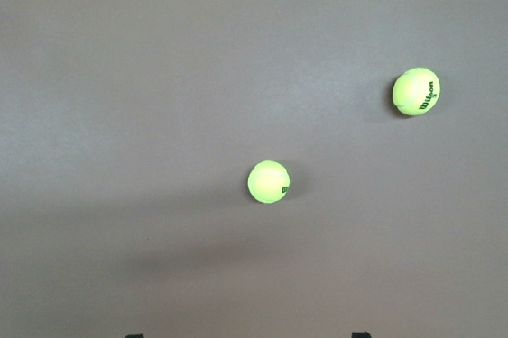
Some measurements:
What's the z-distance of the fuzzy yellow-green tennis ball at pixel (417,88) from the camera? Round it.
0.51 m
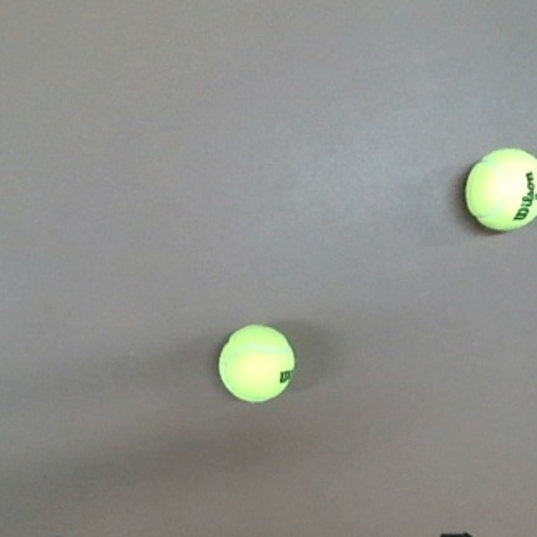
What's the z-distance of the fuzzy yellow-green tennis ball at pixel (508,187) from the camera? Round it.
0.53 m
